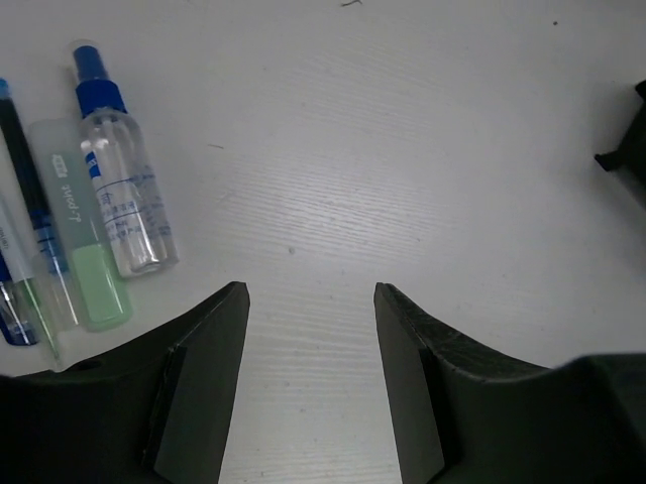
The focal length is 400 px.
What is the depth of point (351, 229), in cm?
27.5
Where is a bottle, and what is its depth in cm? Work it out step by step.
Position in the image: (122, 173)
Edges: (87, 165), (143, 148)
Size in the image = sqrt((143 - 87)**2 + (165 - 148)**2) = 59 px
Real size ~ 2.9 cm
Depth = focal length * real size / size in the image = 400 * 2.9 / 59 = 19.7 cm
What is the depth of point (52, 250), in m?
0.21
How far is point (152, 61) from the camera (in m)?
0.24
